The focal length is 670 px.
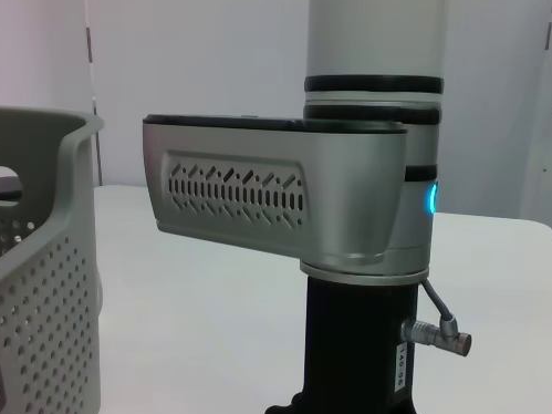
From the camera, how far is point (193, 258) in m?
0.688

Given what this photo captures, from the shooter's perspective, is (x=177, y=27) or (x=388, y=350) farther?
(x=177, y=27)

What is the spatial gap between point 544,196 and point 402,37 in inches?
62.17

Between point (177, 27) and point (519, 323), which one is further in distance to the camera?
point (177, 27)

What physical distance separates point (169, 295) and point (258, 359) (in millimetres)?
135

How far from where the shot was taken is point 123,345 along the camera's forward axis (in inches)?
20.54

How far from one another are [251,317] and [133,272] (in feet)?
0.477

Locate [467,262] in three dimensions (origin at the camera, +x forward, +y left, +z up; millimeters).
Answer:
(698, -197, -58)

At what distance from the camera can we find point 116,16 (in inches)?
33.74

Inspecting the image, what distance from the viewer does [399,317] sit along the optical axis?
0.244 m

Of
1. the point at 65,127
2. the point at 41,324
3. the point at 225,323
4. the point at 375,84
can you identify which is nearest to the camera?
the point at 375,84

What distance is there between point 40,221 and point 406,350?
0.273 m

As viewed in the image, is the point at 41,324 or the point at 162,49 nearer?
the point at 41,324

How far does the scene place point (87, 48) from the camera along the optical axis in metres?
0.875

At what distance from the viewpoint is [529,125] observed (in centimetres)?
106.6

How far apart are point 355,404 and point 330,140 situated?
0.333 feet

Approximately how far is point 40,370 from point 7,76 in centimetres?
47.8

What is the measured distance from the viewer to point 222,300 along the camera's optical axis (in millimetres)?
600

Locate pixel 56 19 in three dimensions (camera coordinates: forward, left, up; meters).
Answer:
(0.810, 0.259, 0.222)

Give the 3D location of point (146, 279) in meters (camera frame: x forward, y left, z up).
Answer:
(0.638, 0.123, -0.069)

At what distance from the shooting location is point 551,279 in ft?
2.182

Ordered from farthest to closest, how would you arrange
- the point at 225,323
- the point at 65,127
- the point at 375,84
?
the point at 225,323 → the point at 65,127 → the point at 375,84

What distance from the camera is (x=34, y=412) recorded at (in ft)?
1.060
